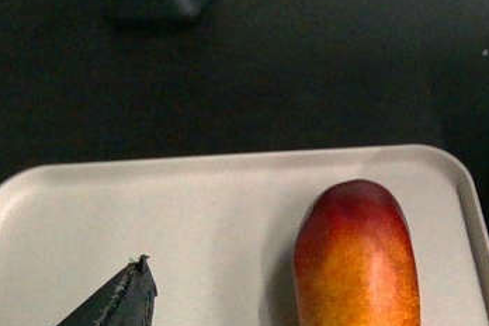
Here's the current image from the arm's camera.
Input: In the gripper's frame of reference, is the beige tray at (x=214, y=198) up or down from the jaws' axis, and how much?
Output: down by 5.6 inches
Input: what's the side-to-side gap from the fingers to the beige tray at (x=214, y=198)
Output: left by 3.1 inches
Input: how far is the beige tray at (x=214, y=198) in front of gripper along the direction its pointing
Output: approx. 8.3 inches
